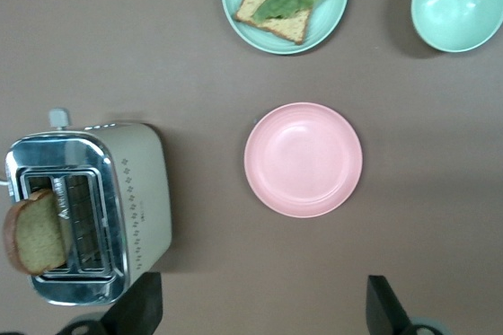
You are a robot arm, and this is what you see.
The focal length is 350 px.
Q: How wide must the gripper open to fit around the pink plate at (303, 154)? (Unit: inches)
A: I'd put it at 7.8 in.
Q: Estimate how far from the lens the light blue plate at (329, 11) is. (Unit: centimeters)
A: That's 54.9 cm.
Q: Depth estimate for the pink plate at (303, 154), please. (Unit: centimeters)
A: The camera is 60.7 cm from the pink plate at (303, 154).
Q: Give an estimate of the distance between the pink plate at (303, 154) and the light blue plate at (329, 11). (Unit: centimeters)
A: Roughly 23.7 cm.
